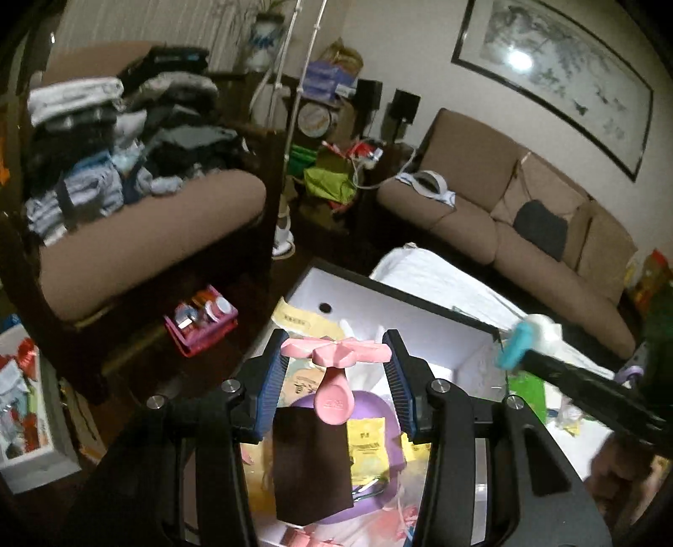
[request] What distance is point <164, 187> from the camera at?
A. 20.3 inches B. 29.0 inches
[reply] A
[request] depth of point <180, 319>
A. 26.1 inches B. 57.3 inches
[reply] A
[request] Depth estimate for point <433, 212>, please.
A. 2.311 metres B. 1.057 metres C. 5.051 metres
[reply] B
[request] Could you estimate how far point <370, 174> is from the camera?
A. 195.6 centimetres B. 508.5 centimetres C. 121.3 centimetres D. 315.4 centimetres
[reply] C
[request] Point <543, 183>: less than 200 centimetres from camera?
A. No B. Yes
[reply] B
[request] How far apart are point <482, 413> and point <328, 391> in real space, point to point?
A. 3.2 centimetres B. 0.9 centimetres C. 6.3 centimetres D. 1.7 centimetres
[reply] C
